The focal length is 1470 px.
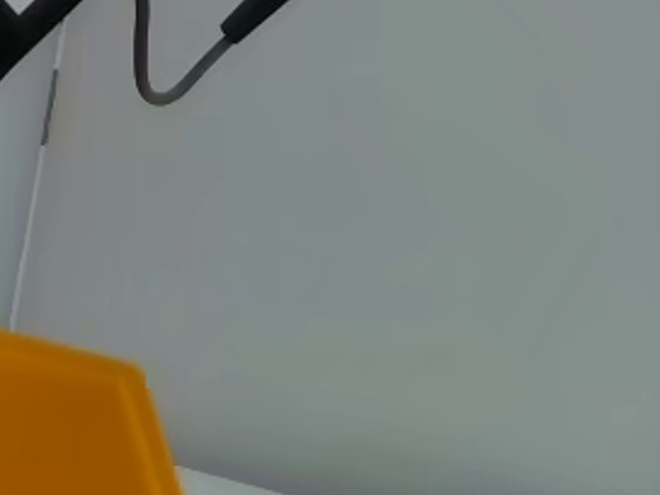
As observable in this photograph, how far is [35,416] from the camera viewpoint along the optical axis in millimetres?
514

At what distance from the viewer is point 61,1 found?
0.361 meters

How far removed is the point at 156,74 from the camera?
0.855 metres

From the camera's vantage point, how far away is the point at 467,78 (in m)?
0.819

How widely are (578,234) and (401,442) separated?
6.04 inches

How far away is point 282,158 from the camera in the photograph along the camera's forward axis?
842 millimetres

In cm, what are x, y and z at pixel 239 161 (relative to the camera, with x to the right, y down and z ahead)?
(-5.2, -4.9, 84.8)

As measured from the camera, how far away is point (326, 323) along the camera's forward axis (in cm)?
84.3

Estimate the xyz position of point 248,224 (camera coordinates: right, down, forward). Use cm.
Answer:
(-4.7, -1.3, 84.9)

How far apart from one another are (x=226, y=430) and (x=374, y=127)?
19.6 centimetres

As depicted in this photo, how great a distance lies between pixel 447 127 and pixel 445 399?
152 millimetres

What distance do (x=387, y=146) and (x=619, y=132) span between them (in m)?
0.126

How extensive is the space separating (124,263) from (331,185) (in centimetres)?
13.2

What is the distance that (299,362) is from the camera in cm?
84.8

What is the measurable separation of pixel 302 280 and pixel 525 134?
149 millimetres

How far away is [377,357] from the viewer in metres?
0.838

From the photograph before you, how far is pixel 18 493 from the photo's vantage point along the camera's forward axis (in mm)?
517

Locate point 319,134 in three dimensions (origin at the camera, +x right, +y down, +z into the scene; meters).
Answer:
(-0.006, -0.063, 0.837)
